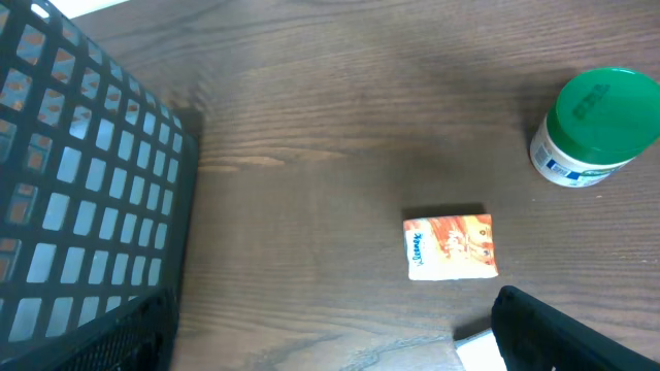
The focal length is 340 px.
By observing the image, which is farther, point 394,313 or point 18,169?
point 394,313

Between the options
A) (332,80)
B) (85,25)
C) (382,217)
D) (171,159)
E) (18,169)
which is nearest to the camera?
(18,169)

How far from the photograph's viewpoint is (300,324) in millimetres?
328

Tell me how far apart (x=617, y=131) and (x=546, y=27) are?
0.181m

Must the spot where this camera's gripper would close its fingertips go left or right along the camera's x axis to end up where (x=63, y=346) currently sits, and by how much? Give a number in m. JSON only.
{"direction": "left", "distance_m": 0.050}

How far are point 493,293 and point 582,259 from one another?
0.077 meters

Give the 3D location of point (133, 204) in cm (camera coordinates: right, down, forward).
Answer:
(-18.4, 1.7, 30.7)

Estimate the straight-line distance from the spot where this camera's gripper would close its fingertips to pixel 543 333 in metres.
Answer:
0.053

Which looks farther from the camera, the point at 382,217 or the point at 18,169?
the point at 382,217

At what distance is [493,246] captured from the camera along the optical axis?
0.896 feet

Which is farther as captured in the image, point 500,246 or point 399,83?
point 399,83

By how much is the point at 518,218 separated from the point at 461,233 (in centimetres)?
6.2

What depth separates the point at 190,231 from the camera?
1.303ft

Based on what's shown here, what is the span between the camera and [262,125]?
0.412 metres

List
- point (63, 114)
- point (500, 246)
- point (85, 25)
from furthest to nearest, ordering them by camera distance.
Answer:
point (85, 25), point (500, 246), point (63, 114)

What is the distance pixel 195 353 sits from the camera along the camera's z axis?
0.351 m

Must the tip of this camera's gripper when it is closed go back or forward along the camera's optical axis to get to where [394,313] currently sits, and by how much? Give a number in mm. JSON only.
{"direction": "forward", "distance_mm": 211}

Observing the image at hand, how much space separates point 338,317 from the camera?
32.0cm

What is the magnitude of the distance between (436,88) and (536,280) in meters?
0.211

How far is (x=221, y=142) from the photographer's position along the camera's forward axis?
42.3 centimetres

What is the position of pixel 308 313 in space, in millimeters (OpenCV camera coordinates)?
(-24, 126, 329)

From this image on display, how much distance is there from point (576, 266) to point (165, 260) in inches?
15.20

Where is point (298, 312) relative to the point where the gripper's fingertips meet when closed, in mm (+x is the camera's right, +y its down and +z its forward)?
(-33, 92, 237)

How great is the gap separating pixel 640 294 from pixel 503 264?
0.098 meters

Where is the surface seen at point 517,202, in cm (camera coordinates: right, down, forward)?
(16.8, 1.5, 30.4)

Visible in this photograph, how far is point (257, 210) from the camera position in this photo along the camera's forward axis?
1.244 feet

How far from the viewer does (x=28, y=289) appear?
8.56 inches
